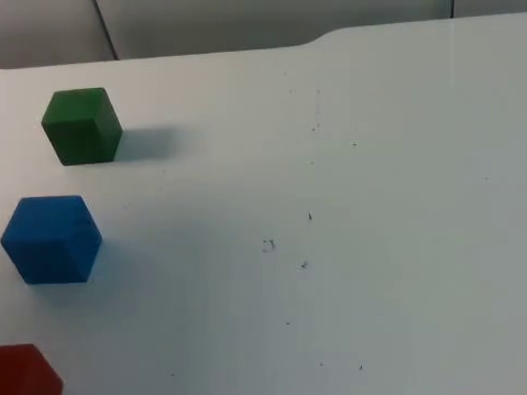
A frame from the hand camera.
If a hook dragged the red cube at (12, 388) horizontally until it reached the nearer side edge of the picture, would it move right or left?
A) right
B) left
B
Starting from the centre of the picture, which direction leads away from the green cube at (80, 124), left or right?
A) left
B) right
B
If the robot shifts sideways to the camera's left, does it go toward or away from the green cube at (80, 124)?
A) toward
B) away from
A
